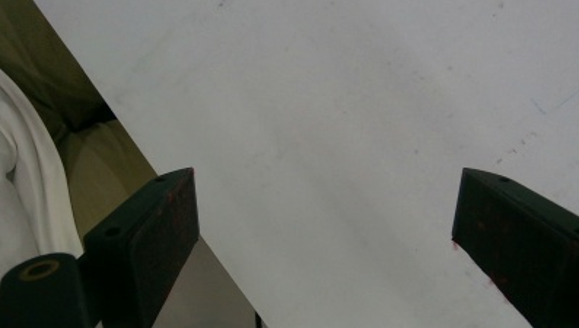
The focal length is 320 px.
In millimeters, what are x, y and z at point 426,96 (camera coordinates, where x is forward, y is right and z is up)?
(226, 99, 48)

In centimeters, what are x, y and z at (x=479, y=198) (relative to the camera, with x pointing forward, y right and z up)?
(8.8, 5.3, -1.0)

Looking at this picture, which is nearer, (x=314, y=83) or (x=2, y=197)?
(x=314, y=83)

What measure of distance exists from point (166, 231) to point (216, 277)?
880 millimetres

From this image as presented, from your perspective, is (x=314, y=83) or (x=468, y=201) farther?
(x=314, y=83)

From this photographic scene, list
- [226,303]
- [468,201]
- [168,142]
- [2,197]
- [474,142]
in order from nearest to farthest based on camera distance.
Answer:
1. [468,201]
2. [474,142]
3. [168,142]
4. [2,197]
5. [226,303]

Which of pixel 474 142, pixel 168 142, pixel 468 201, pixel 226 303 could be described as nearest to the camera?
pixel 468 201

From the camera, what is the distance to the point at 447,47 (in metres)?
0.23

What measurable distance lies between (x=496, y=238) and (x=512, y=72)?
19.1 centimetres

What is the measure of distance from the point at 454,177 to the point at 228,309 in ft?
2.69

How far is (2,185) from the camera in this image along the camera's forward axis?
33.6 cm

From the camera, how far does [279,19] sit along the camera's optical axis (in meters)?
0.24

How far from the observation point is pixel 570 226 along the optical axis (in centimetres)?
6.5

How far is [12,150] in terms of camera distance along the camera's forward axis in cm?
35.0

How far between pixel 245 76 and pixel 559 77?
0.725 feet

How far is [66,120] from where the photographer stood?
442 mm

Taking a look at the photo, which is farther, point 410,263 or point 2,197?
point 2,197

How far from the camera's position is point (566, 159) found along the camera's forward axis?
0.21 m

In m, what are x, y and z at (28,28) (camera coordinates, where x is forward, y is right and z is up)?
(0.395, -0.321, 0.167)

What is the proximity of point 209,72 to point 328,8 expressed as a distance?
0.10 meters

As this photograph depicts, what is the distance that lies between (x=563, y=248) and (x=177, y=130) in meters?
0.24

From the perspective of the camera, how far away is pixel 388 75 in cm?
23.0

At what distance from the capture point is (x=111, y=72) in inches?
9.99
